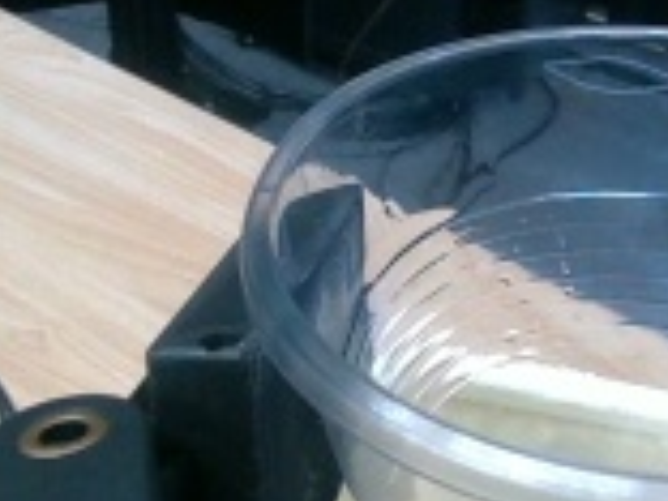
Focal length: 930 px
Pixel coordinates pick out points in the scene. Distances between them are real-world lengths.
The Euclidean distance from the point at (62, 147) to the point at (53, 14) measures one hundred sixteen centimetres.
The point at (2, 49) is at a depth of sixty-six centimetres.
distance from the point at (486, 14) to the point at (2, 49) is roughly one hundred twenty-five centimetres
Of the point at (486, 14) and the point at (40, 357), the camera is closer to the point at (40, 357).
Of the point at (19, 152) and the point at (430, 27), the one sitting further away is the point at (430, 27).
Of the point at (62, 147) and the point at (53, 14), the one nearer the lens is the point at (62, 147).
The estimated distance from the point at (430, 27) to the point at (40, 357) is one hundred thirty-one centimetres.
